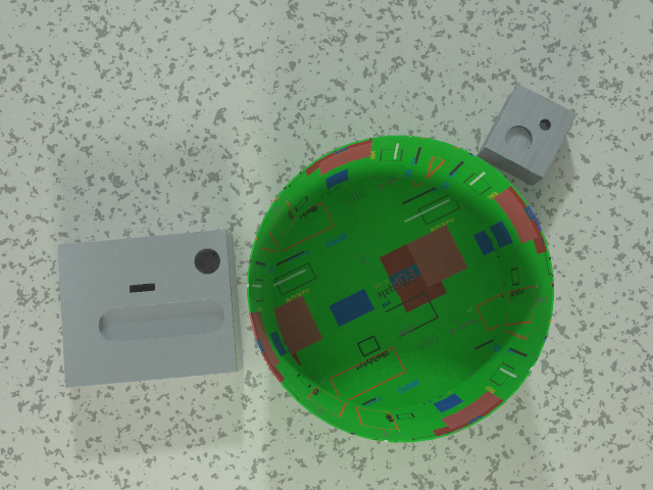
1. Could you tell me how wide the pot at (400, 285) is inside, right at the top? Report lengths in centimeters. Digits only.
24
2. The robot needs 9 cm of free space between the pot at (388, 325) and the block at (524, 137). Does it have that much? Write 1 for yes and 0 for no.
0
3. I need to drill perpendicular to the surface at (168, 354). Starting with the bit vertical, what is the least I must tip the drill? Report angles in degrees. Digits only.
0
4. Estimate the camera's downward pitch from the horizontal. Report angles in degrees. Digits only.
84
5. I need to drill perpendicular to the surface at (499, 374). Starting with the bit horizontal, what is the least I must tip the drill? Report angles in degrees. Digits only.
4
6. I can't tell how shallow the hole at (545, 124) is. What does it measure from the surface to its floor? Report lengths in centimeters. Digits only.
1
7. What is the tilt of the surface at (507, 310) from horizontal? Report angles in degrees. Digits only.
84
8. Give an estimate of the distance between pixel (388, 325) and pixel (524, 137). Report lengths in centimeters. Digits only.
22
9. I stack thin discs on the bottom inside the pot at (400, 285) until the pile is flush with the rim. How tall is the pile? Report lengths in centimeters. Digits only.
12
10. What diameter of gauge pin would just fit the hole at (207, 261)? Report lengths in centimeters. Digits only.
2
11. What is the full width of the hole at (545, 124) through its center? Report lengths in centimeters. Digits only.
1
